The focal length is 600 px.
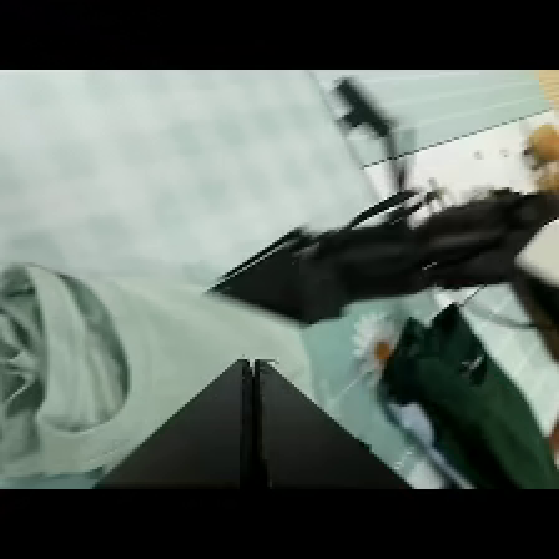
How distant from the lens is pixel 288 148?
79.3 centimetres

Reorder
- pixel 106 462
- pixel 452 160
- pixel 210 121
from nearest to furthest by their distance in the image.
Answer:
pixel 106 462 < pixel 210 121 < pixel 452 160

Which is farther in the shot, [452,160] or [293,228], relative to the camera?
[452,160]

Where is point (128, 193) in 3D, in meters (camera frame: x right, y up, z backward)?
(-0.130, 0.095, -0.591)

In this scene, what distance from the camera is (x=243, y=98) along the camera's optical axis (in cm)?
76.4

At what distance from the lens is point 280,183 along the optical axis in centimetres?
75.8

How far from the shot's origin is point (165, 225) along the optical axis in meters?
0.609

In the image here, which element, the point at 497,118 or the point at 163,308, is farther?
the point at 497,118

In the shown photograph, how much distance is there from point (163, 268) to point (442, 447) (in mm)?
420

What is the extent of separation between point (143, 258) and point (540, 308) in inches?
32.77

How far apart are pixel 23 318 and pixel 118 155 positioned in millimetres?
204

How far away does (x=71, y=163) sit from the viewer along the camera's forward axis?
559mm

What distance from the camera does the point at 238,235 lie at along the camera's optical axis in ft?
2.210

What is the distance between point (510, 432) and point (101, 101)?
61.4 centimetres

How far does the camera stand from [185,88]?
0.700m

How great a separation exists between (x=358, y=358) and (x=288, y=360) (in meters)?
0.119

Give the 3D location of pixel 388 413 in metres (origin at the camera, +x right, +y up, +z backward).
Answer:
(0.157, -0.152, -0.736)

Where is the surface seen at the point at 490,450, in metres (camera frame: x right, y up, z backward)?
(0.280, -0.197, -0.730)

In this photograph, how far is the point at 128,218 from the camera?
0.581 metres

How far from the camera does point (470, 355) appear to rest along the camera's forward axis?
776 mm

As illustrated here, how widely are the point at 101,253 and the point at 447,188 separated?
72.3 centimetres

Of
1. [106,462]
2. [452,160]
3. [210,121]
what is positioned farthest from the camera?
[452,160]

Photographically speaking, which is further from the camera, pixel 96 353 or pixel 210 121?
pixel 210 121
